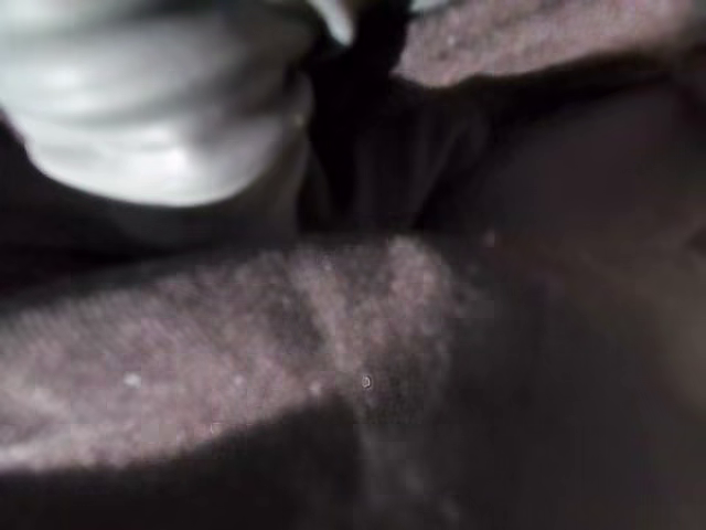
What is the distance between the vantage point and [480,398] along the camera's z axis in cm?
7.1

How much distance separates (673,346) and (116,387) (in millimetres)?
128

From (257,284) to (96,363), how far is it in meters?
0.032

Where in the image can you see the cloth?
(463,364)

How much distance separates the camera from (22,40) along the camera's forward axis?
0.054m

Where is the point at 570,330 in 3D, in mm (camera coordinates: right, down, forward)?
(56, 12, 83)

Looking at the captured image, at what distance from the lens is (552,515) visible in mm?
64

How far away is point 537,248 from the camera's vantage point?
0.092 meters

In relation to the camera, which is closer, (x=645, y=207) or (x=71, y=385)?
(x=71, y=385)

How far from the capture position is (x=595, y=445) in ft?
0.237

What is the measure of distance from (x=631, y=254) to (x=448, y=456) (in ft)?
0.293

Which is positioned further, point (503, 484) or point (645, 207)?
point (645, 207)

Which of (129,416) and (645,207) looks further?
(645,207)

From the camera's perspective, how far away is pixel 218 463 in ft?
0.196

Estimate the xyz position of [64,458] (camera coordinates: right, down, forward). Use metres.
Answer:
(-0.046, 0.030, 0.059)

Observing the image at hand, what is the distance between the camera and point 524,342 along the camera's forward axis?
7.7cm

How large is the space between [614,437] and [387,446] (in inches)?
1.99

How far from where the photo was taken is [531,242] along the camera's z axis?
9.8 centimetres
